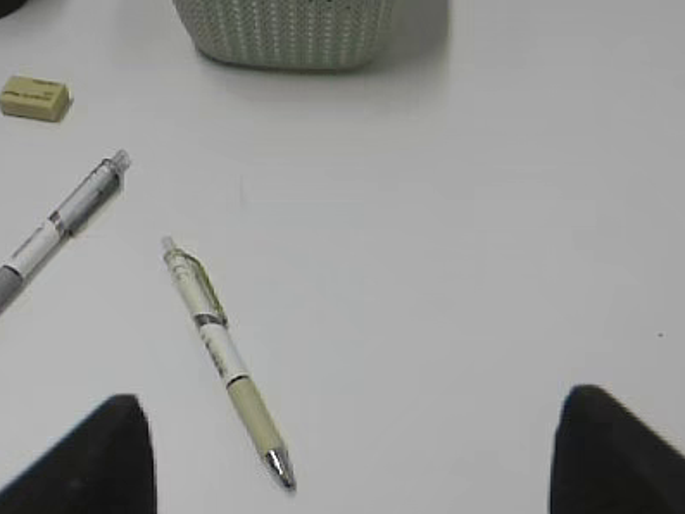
- Tell me the distance from the viewpoint to the grey pen @ column 100, row 183. Round it. Write numbers in words.
- Seventeen inches.
- Does the cream-and-olive pen @ column 188, row 276 lie left or right of the jaws?
- Left.
- Check: the grey pen @ column 100, row 183 lies to the left of the end effector?
- Yep.
- Checking: how far is the cream-and-olive pen @ column 188, row 276 from my camera right now? Round it. Write numbers in words.
- Sixteen inches.
